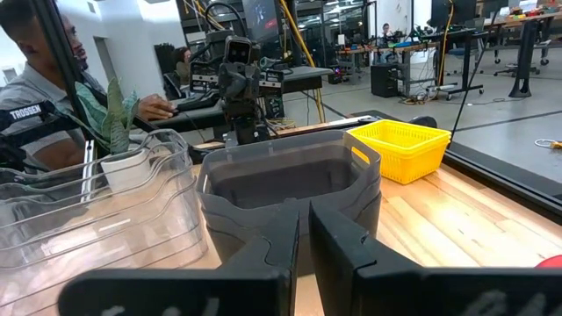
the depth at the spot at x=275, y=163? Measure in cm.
The spot at x=275, y=163 sits about 41.1 cm away.

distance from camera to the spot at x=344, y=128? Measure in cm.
Approximately 80.0 cm.

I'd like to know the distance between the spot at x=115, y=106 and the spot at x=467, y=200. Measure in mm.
Around 656 mm.

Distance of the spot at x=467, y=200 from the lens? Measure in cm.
It's about 41.2 cm away.

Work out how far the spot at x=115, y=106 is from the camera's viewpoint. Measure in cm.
Somewhere near 58.0 cm.

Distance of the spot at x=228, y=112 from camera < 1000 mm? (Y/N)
Y

